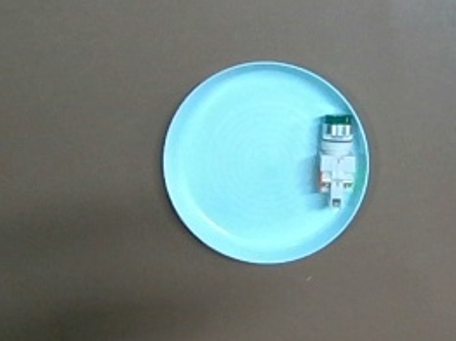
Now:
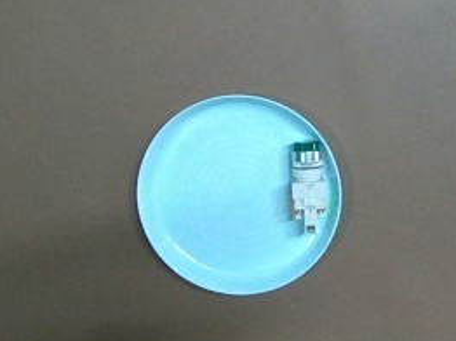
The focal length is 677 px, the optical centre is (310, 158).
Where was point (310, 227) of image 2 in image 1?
[336, 200]
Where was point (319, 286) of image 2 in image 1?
[337, 261]
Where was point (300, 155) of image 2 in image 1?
[331, 128]
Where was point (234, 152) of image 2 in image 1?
[264, 120]
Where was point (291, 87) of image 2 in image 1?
[327, 60]
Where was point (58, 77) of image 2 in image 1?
[93, 30]
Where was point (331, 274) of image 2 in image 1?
[350, 249]
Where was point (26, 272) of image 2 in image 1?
[45, 225]
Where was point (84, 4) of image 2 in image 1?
out of view
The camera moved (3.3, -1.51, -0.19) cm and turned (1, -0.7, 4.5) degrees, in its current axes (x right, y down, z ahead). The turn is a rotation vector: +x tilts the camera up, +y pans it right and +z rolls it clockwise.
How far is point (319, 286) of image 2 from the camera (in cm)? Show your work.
In image 1: (337, 261)
Lens distortion: small
With the camera's turn undone = (337, 261) rotated by (-1, 0.7, -4.5) degrees = (354, 270)
Parallax in x = 354 - 319 = 35 px
Pixels from centre = 354 - 310 = 44 px
Depth = (focal length · move right - pixels from centre · move ahead) / parallax = (677 · 3.3 - 44 · (-0.19)) / 35 = (2234.1 - (-8.36)) / 35 = 2242.46 / 35 = 64.1 cm
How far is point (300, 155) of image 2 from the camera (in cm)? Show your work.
In image 1: (331, 128)
Lens distortion: small
With the camera's turn undone = (331, 128) rotated by (-1, 0.7, -4.5) degrees = (337, 138)
Parallax in x = 337 - 300 = 37 px
Pixels from centre = 337 - 310 = 27 px
Depth = (focal length · move right - pixels from centre · move ahead) / parallax = (677 · 3.3 - 27 · (-0.19)) / 37 = (2234.1 - (-5.13)) / 37 = 2239.23 / 37 = 60.5 cm
